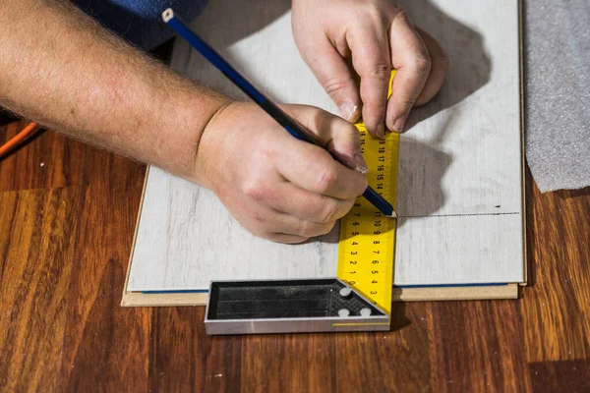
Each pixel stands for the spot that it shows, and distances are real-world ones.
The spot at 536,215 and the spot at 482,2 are 0.23 meters apart.
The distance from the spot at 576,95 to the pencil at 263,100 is 0.30 meters.
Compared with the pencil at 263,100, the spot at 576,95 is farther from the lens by 0.16 meters.
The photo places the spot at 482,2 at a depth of 0.96 meters.
